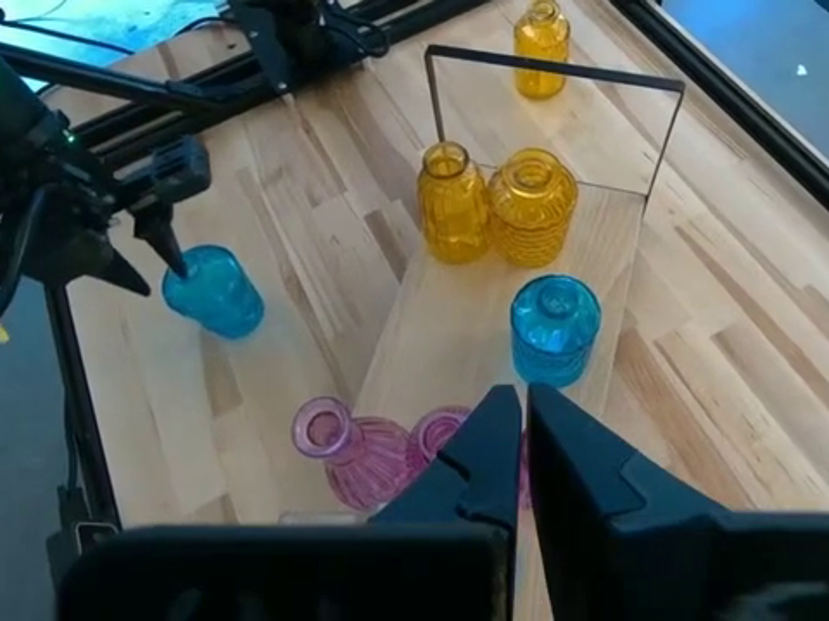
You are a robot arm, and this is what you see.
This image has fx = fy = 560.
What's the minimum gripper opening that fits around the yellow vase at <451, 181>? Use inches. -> 2.2 inches
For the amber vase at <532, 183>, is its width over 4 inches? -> nope
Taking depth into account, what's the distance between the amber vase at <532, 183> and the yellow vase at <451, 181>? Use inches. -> 2.5 inches
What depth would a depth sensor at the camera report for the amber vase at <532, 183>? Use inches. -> 16.9 inches
